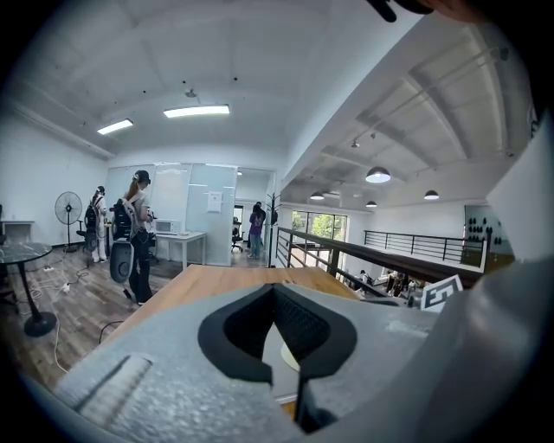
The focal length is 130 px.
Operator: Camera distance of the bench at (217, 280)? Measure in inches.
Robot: The bench at (217, 280) sits about 27.4 in away.
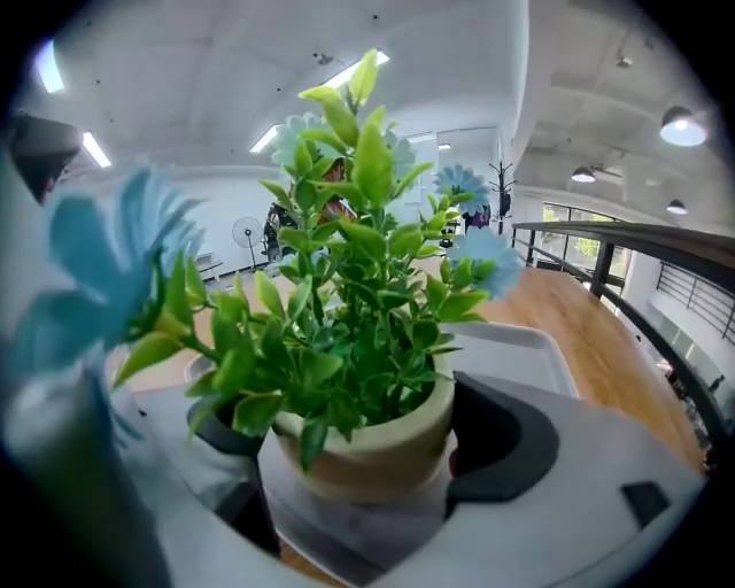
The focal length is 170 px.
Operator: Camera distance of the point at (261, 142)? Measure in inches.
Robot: The point at (261, 142) sits about 100.2 in away.
